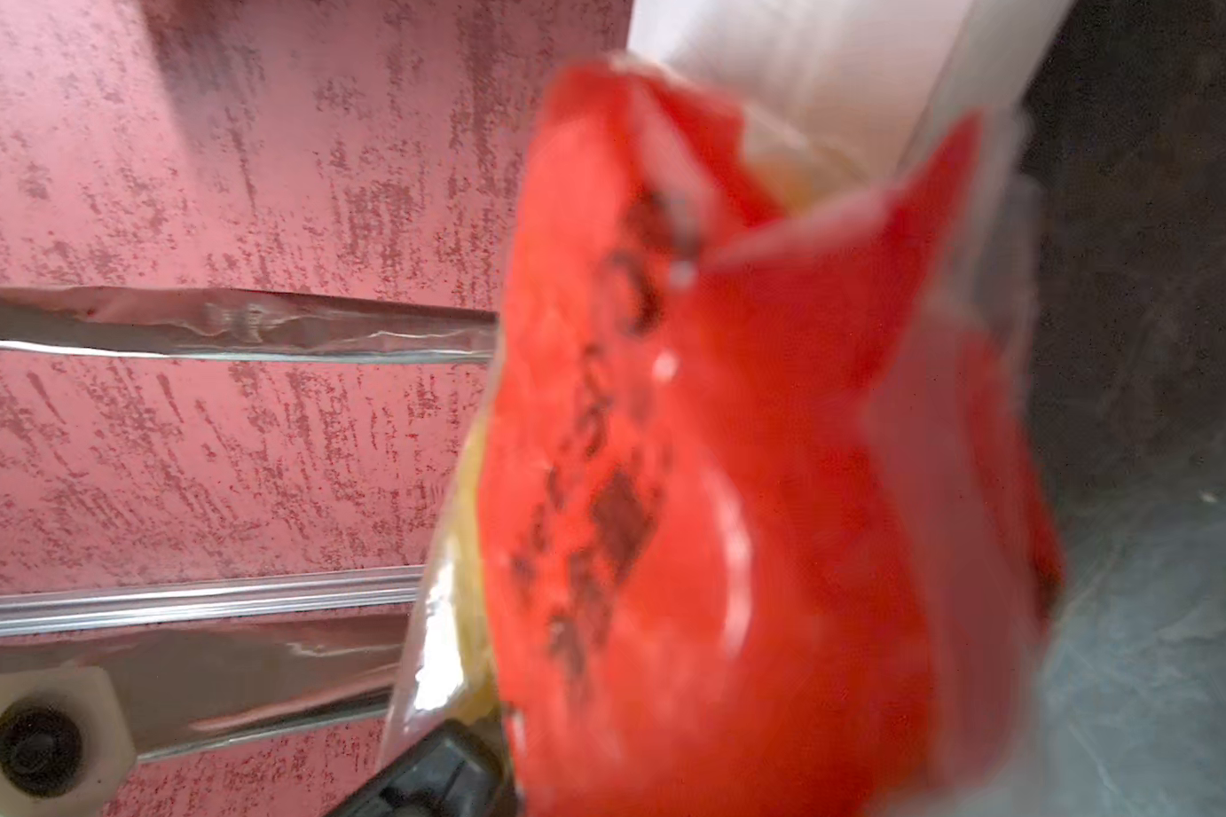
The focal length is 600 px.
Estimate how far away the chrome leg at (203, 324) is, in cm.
27.0
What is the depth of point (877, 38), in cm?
10.3
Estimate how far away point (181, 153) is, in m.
0.394
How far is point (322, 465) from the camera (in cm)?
64.8
